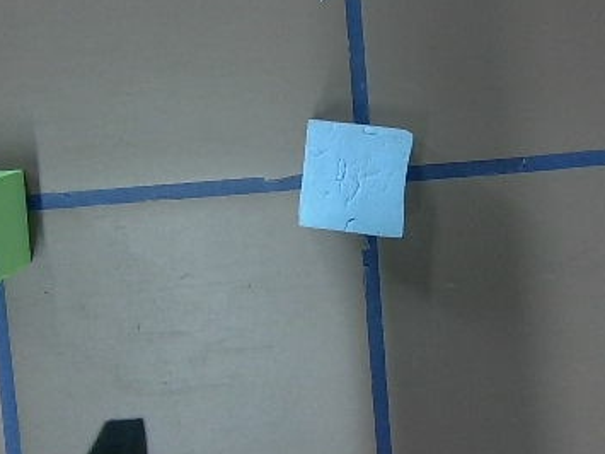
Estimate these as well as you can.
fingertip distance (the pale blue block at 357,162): 300 millimeters
